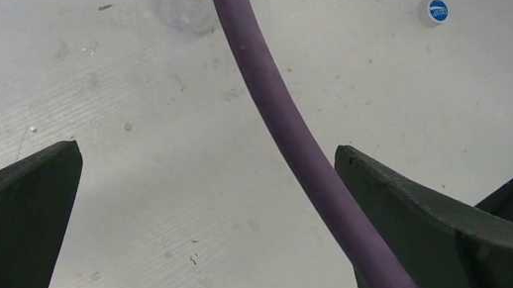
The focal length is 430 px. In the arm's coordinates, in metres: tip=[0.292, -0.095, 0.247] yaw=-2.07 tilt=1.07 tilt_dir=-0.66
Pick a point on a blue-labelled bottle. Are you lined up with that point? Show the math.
Blue-labelled bottle: pixel (183, 7)
Going straight down, the gripper lands at: (205, 151)
Error right in the picture ≈ 0.034 m (measured in the arm's xy plane; from this camera angle, the point appears left of the landing spot)
Error up in the picture ≈ 0.146 m
Picture right, in the arm's axes = (cos(yaw), sin(yaw)) = (cos(-2.07), sin(-2.07)) = (-0.479, -0.878)
Picture up, in the arm's axes = (-sin(yaw), cos(yaw)) = (0.878, -0.479)
Move = error right × picture right + error up × picture up = 0.034 × (-0.479, -0.878) + 0.146 × (0.878, -0.479) = (0.112, -0.100) m
Goal = tip + move = (0.292, -0.095) + (0.112, -0.100) = (0.404, -0.195) m
Length of the move = √(0.112² + (-0.100)²) = 0.150 m
Lined up (within 0.02 m)? 0.150 ≥ 0.02, so no
